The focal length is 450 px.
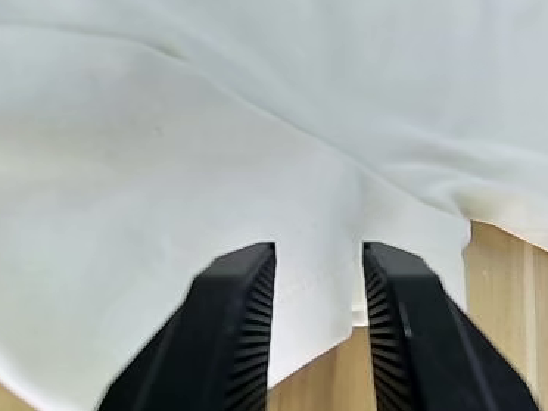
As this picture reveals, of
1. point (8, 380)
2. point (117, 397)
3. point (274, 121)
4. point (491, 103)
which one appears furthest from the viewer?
point (491, 103)

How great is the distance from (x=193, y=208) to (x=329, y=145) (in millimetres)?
54

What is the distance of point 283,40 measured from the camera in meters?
0.154

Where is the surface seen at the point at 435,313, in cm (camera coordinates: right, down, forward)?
(2.5, 1.7, 6.8)

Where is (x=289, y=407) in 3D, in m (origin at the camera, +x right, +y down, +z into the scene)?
(0.005, 0.060, 0.130)

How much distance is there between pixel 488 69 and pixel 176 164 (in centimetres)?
16.6

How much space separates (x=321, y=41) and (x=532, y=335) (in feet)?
0.513

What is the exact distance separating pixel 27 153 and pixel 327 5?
0.385ft

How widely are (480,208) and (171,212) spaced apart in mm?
136

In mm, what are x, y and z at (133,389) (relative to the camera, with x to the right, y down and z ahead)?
(-20, 26, 62)

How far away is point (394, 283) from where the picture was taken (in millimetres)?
74

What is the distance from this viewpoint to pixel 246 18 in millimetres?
148

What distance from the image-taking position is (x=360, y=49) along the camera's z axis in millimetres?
174

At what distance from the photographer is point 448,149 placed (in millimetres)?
187

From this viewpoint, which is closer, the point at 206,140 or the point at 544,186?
the point at 206,140

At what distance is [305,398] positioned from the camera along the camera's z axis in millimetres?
133

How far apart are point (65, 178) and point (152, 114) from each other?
2.9cm

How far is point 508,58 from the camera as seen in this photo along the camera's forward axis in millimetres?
226

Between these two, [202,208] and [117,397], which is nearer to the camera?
[117,397]

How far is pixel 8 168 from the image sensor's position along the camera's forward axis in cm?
10.7

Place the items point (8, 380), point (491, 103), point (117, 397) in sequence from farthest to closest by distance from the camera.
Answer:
1. point (491, 103)
2. point (8, 380)
3. point (117, 397)

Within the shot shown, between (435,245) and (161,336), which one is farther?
(435,245)

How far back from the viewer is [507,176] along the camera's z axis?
0.667ft
